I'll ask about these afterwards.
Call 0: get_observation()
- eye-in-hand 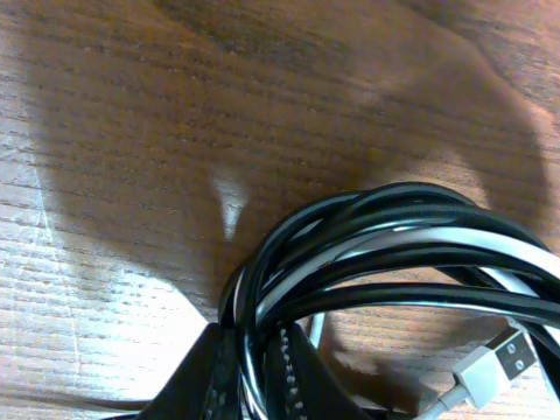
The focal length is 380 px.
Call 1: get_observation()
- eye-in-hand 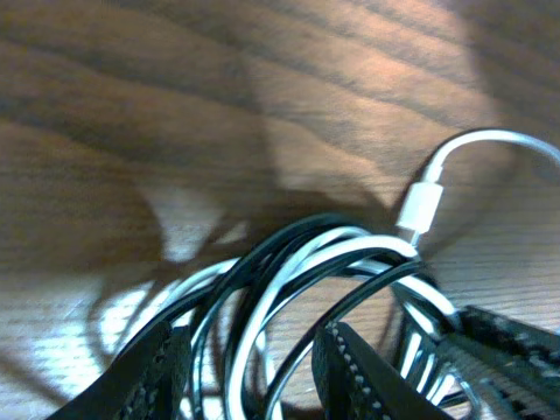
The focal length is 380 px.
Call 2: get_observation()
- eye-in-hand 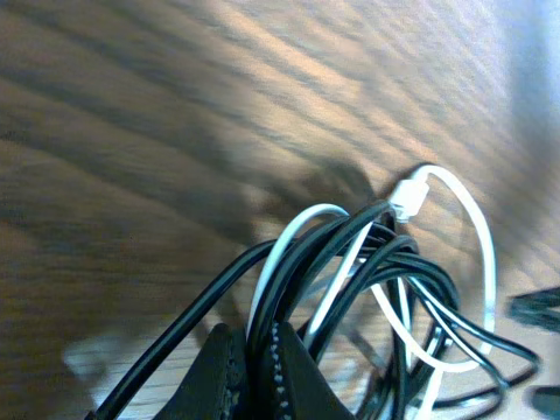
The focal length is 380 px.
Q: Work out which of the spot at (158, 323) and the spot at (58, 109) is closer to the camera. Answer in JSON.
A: {"answer": "spot at (58, 109)"}
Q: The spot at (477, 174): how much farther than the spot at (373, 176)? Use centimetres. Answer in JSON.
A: {"answer_cm": 5.9}
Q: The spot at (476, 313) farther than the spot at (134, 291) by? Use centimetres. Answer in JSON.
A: {"answer_cm": 14.5}
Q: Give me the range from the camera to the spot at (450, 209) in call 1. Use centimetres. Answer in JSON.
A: {"answer_cm": 15.2}
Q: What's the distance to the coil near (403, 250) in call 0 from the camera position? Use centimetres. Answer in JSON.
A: {"answer_cm": 7.9}
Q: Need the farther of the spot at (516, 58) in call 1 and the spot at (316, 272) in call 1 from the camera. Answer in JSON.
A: {"answer": "spot at (516, 58) in call 1"}
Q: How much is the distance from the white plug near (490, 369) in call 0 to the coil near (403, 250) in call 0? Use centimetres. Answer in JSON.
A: {"answer_cm": 6.5}
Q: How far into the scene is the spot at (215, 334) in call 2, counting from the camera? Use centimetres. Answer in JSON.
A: {"answer_cm": 8.2}
